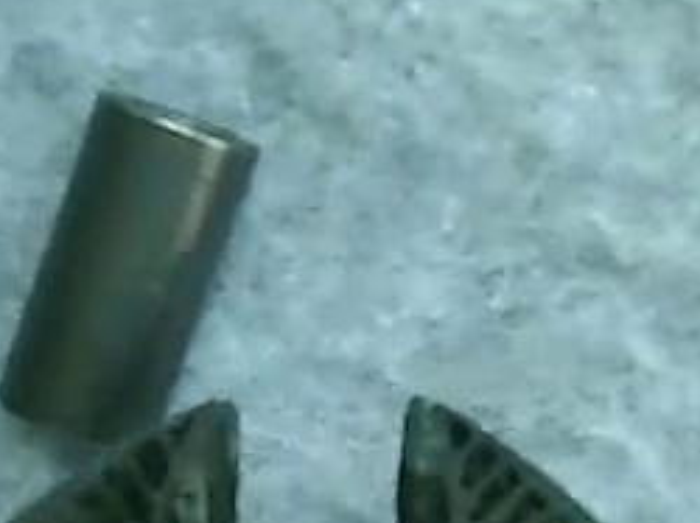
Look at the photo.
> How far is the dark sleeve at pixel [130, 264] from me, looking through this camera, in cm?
12.4 cm, roughly.
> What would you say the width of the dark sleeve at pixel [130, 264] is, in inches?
Somewhere near 0.7 in.
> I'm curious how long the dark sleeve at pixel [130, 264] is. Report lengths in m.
0.035 m or so.
